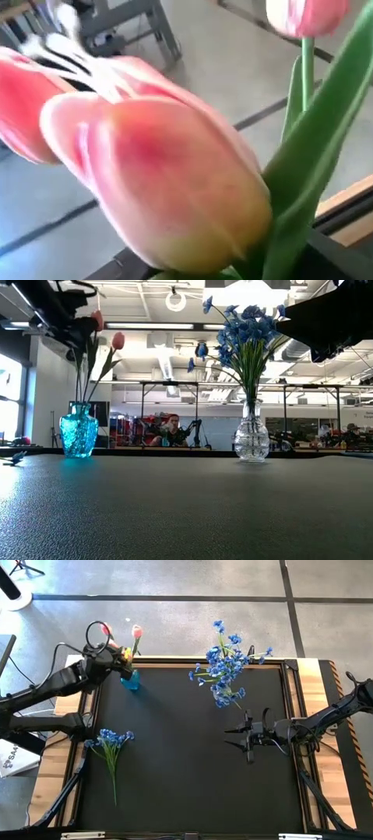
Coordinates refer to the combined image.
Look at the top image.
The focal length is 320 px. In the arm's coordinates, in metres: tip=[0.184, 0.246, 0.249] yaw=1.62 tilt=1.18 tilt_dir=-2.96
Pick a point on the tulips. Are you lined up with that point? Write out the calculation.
Tulips: at (155, 188)
Where the gripper would land, going straight down: (235, 236)
Gap right in the image ≈ -0.007 m
Gap up in the image ≈ -0.019 m (measured parallel to the ground, though from here the point appears above the landing spot)
Image right, in the arm's axes = (cos(yaw), sin(yaw)) = (cos(1.62), sin(1.62)) = (-0.049, 0.999)
Image up, in the arm's axes = (-sin(yaw), cos(yaw)) = (-0.999, -0.049)
Move = gap right · image right + gap up · image up = -0.007 · (-0.049, 0.999) + (-0.019) · (-0.999, -0.049) = (0.019, -0.006) m
Target = tip + move = (0.184, 0.246) + (0.019, -0.006) = (0.203, 0.240) m
Distance to move = √(0.019² + (-0.006)²) = 0.01992 m
Lined up (within 0.02 m)? 0.01992 < 0.02, so yes
